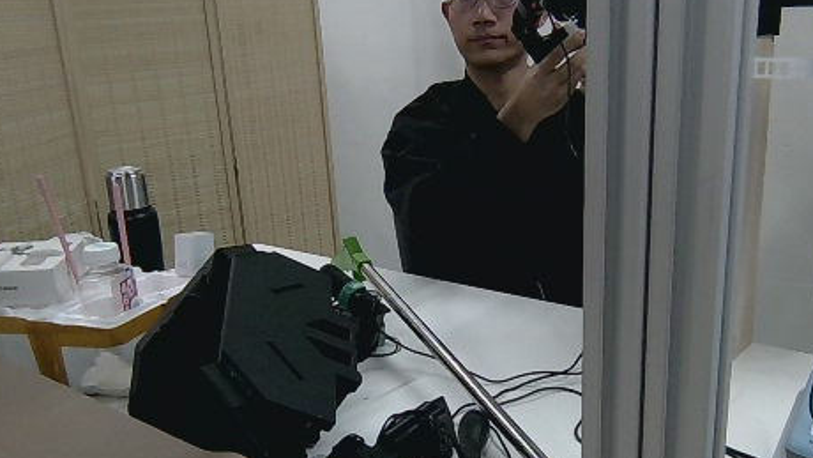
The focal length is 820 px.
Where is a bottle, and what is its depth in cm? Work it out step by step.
Pixel: (144, 229)
Edge pixels: (107, 222), (158, 216)
Apparent size = √((158 − 107)² + (222 − 216)²) = 51 px
True size ≈ 7.2 cm
Depth = focal length × true size ÷ apparent size = 820 × 7.2 ÷ 51 = 115.8 cm
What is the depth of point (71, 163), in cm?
192.0
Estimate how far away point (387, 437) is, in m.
0.672
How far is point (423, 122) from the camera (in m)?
1.453
